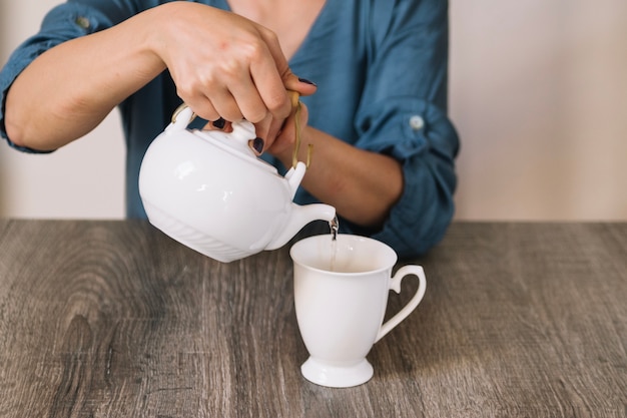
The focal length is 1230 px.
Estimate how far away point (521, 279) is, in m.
1.29
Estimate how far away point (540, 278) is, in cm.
129.6
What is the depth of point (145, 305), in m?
1.19
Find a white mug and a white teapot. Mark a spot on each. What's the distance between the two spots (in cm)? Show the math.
White mug: at (346, 304), depth ≈ 103.0 cm
White teapot: at (221, 191), depth ≈ 96.5 cm
Difference in the image plane ≈ 13.6 cm
Depth difference = 103.0 − 96.5 = 6.5 cm
Distance = √(difference in the image plane² + depth difference²) = √(13.6² + 6.5²) = 15.1 cm
